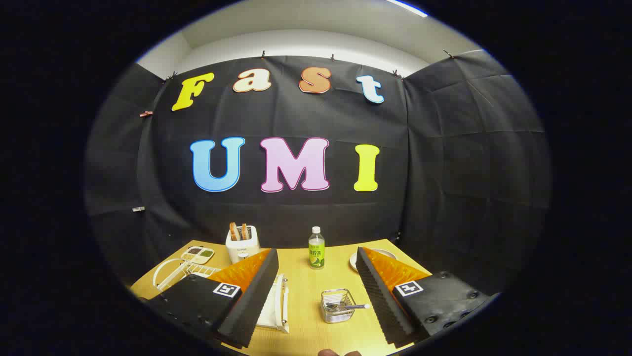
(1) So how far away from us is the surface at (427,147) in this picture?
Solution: approximately 32.9 inches
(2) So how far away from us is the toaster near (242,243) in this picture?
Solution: approximately 18.7 inches
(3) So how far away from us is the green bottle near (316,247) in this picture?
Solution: approximately 21.1 inches
